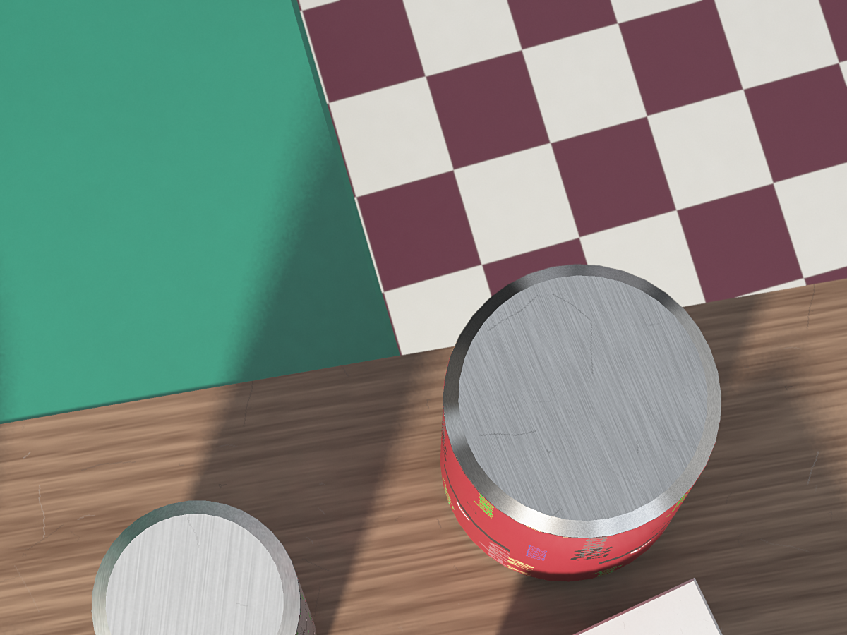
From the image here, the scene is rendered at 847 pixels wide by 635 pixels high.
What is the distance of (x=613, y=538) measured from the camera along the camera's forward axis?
76.9 cm

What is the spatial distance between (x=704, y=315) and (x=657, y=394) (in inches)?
4.76

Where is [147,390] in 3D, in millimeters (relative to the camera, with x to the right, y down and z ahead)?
(-84, 22, 877)

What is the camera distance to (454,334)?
1.681m

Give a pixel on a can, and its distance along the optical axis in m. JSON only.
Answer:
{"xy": [576, 420], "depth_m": 0.763}

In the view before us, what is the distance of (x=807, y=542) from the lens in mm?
867

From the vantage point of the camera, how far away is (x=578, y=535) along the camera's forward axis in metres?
0.760

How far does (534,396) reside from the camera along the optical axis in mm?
764

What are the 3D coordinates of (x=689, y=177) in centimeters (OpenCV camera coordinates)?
(15.7, -8.2, 170.0)

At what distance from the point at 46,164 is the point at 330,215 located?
0.293 feet

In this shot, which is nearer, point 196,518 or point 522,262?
point 196,518

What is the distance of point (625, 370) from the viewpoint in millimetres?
766

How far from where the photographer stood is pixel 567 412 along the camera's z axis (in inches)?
30.06

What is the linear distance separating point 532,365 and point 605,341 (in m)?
0.020

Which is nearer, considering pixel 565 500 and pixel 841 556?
pixel 565 500

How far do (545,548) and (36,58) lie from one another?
9.29 inches

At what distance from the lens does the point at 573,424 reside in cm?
76.3
